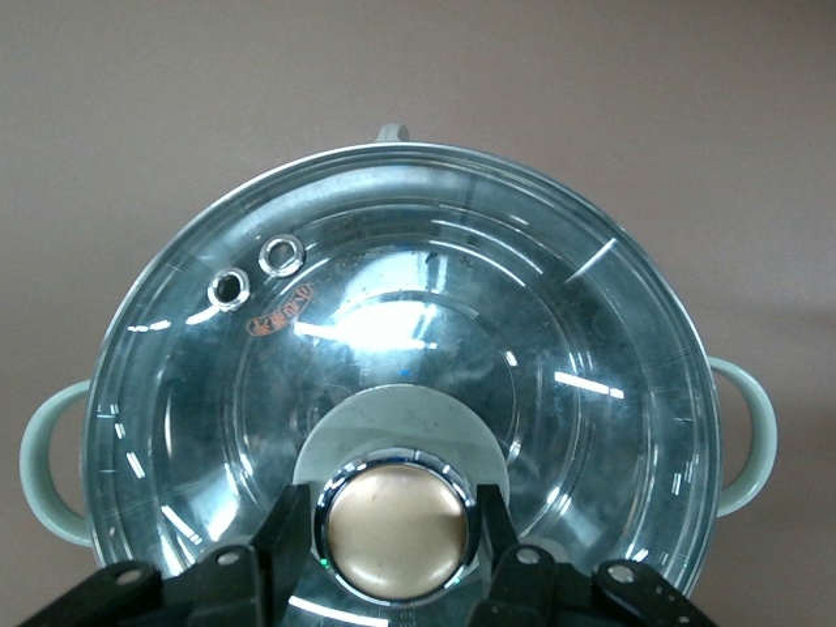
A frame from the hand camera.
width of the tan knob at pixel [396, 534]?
3.9cm
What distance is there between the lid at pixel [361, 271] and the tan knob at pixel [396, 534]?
9.6cm
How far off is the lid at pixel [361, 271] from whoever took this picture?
19.4cm
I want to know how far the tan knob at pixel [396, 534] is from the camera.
13.9cm
